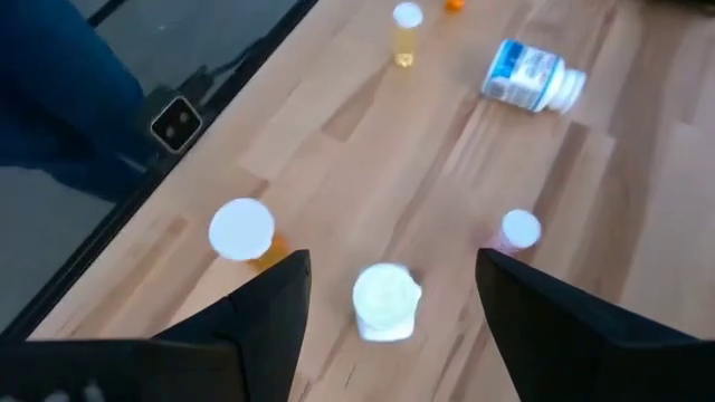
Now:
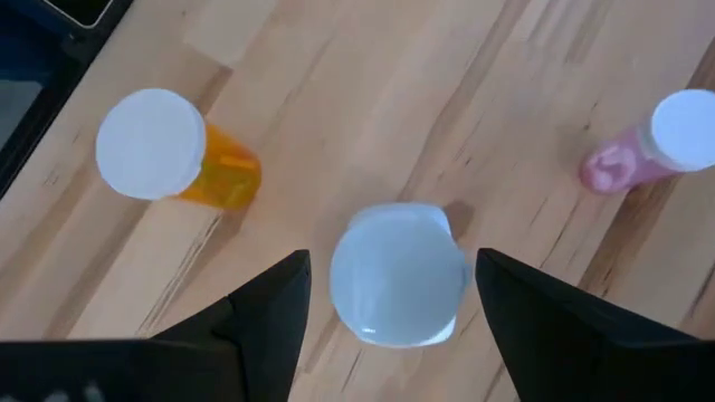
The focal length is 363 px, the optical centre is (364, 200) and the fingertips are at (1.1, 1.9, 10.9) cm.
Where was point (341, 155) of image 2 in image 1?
[341, 238]
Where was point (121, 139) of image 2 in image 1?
[225, 227]
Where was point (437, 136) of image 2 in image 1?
[401, 227]
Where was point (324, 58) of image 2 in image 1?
[331, 177]
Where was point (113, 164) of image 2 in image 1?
[222, 242]
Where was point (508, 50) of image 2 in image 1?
[442, 176]
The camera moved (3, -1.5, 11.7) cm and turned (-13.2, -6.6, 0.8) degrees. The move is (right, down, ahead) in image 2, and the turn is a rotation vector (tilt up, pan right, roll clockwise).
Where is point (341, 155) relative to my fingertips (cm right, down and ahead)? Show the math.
In image 1: (341, 238)
Lens distortion: small
Without the rotation = (341, 238) rotated by (13.2, 6.6, -0.8) degrees = (383, 154)
Disparity in x = 383 - 341 = 42 px
Pixels from centre = 383 - 364 = 19 px
Depth = (focal length × move right - pixels from centre × move ahead) / disparity = (363 × 3 - 19 × 11.7) / 42 = (1089 - 222.3) / 42 = 866.7 / 42 = 20.6 cm
Right of the camera = (x - centre x) × depth / focal length = (341 - 364) × 20.6 / 363 = -1.3 cm
Down from the camera = (y - centre y) × depth / focal length = (155 - 200) × 20.6 / 363 = -2.6 cm
From the fingertips = (right, down, depth) - fingertips = (-1.3, -2.6, 20.6) - (1.1, 1.9, 10.9) = (-2.4, -4.5, 9.7) cm
Between the fingers? no
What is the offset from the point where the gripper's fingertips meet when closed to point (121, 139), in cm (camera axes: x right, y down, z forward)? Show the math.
In image 1: (225, 227)
Lens distortion: small
Without the rotation = (225, 227) rotated by (13.2, 6.6, -0.8) degrees = (270, 145)
Disparity in x = 270 - 121 = 149 px
Pixels from centre = 270 - 364 = -94 px
Depth = (focal length × move right - pixels from centre × move ahead) / disparity = (363 × 3 - (-94) × 11.7) / 149 = (1089 - (-1099.8)) / 149 = 2188.8 / 149 = 14.7 cm
Right of the camera ≈ -10.0 cm
Down from the camera ≈ -2.5 cm
From the fingertips = (right, down, depth) - fingertips = (-10.0, -2.5, 14.7) - (1.1, 1.9, 10.9) = (-11.1, -4.4, 3.8) cm
Between the fingers? no
